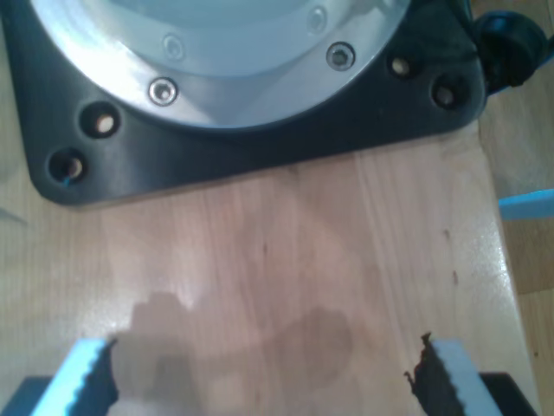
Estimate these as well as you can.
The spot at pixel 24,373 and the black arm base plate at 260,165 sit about 9.9 cm from each other.
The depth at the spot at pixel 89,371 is 11.3 cm.
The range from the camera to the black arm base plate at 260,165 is 16.7 cm.
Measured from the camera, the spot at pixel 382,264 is 17.2 cm away.
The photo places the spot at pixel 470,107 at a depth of 16.8 cm.
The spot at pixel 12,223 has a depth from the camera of 16.9 cm.
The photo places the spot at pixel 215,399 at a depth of 17.0 cm.
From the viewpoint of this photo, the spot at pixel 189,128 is 15.6 cm away.
